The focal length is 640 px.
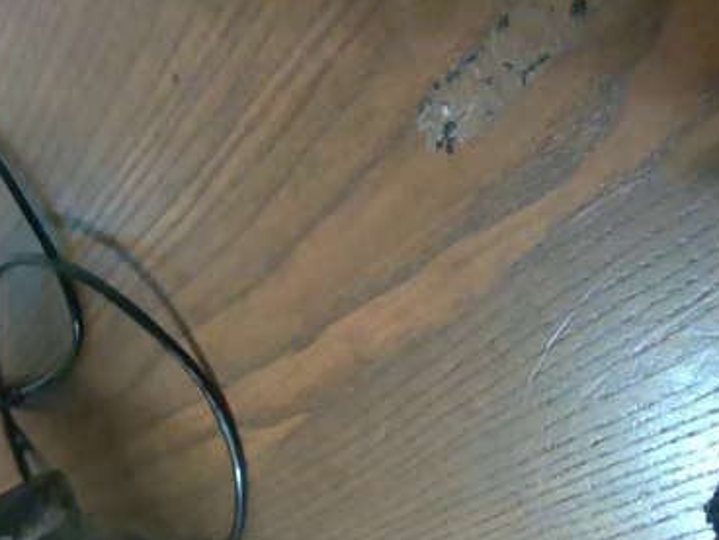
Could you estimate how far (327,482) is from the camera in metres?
0.23

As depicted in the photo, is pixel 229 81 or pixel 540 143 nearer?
pixel 540 143

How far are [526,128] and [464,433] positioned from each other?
92mm

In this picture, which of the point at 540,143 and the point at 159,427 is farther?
the point at 159,427

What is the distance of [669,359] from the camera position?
15.4cm

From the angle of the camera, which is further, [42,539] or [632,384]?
[632,384]

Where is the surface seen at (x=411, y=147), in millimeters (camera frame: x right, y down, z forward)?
(14, -33, 175)

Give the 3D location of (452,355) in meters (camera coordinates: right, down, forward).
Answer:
(0.027, 0.025, 0.185)

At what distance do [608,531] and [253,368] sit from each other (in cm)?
12.8

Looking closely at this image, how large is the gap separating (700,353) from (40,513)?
0.465 feet

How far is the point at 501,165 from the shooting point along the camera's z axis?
0.535ft

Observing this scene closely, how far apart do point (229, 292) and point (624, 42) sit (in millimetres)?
147

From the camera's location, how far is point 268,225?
208mm

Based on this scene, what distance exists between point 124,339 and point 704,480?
216mm

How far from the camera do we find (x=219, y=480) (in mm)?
258

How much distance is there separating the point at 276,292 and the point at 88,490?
0.581 ft

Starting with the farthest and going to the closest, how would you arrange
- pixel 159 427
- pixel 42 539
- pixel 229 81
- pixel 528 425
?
pixel 159 427 > pixel 229 81 > pixel 528 425 > pixel 42 539

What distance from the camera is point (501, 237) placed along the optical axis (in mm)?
168

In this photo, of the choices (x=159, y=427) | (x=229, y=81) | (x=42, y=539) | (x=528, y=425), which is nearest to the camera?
(x=42, y=539)

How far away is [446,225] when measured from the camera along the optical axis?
0.18 metres

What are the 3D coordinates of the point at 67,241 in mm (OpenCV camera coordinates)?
(-120, -11, 265)

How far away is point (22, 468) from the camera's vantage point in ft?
1.11

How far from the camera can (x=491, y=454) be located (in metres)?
0.19
